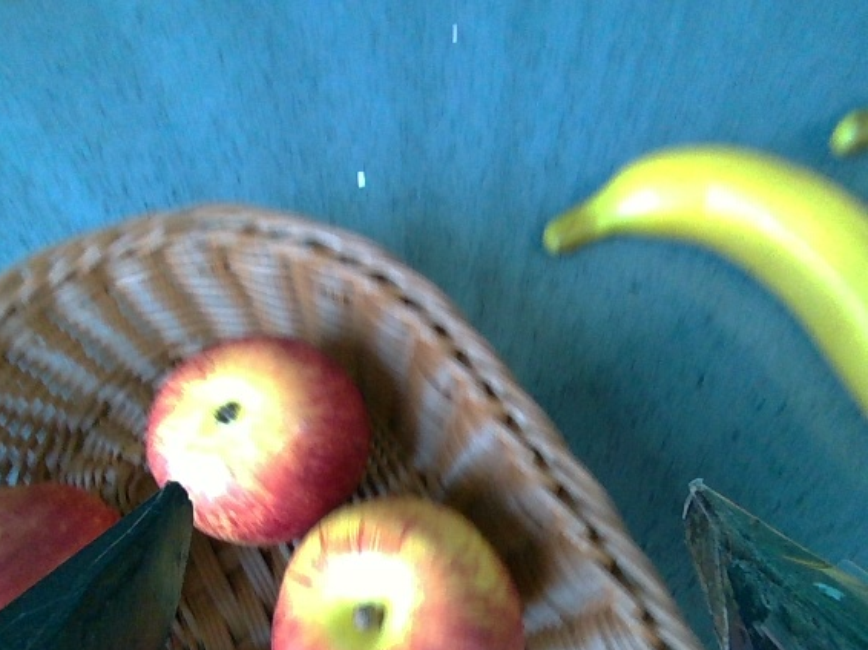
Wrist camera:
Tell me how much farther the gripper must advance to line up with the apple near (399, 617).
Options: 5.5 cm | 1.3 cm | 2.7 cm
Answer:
2.7 cm
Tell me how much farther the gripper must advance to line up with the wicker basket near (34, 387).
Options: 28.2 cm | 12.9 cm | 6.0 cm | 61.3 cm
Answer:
12.9 cm
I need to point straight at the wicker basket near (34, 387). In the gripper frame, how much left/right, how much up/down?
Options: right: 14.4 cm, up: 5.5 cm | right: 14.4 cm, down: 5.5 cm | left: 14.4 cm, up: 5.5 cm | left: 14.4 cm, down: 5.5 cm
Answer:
left: 14.4 cm, down: 5.5 cm
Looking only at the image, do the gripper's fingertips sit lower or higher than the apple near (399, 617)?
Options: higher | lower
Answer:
higher
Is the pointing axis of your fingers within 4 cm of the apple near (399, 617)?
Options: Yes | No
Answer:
No
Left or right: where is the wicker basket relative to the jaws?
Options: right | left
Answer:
left
